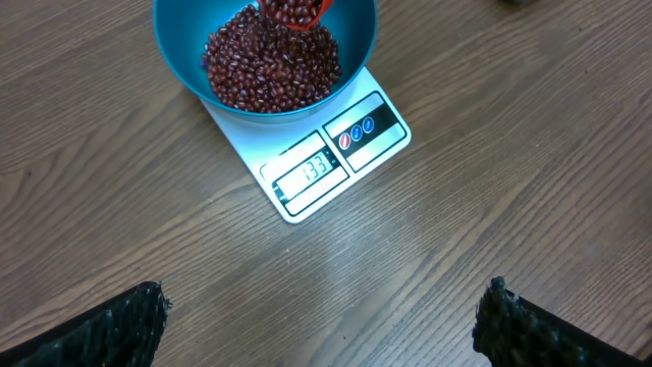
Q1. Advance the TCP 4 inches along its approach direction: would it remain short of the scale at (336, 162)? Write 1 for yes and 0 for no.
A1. 1

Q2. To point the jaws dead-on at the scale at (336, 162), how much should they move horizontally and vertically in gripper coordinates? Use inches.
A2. Right: 0.4 inches, down: 1.9 inches.

